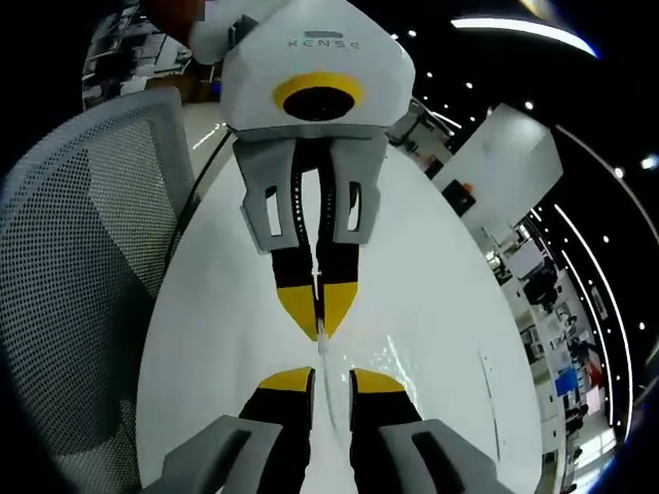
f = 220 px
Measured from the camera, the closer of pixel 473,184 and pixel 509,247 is pixel 509,247.
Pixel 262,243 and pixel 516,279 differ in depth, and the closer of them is pixel 262,243.
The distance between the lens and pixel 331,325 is 5.2 inches.
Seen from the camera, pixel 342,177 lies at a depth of 4.1 inches.
